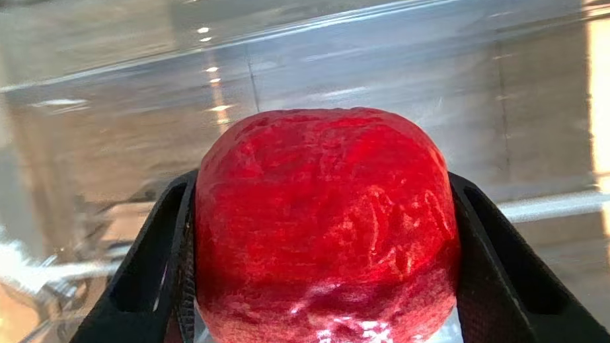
How far from the camera would you say the spot at pixel column 498, row 3 is (m)? Reply in plain English.
Answer:
From where the picture was taken, the spot at pixel column 498, row 3 is about 0.316 m away.
What is the depth value of the spot at pixel column 598, row 20 (m)? Reply in plain English.
Answer:
Along the camera's viewing axis, the spot at pixel column 598, row 20 is 0.305 m out.
Could you tell me how far apart the spot at pixel column 581, row 110 and the spot at pixel column 119, row 24 really are (m)? Reply in plain English.
Answer:
The direct distance between the spot at pixel column 581, row 110 and the spot at pixel column 119, row 24 works out to 0.344 m.
Tell me the distance from the viewpoint to the spot at pixel column 119, row 24. I need it in m. Reply in plain English.
Answer:
From the viewpoint of this photo, the spot at pixel column 119, row 24 is 0.325 m away.
Tell me the distance from the viewpoint to the spot at pixel column 581, row 110. I need it in m. Reply in plain English.
Answer:
Looking through the camera, the spot at pixel column 581, row 110 is about 0.313 m away.
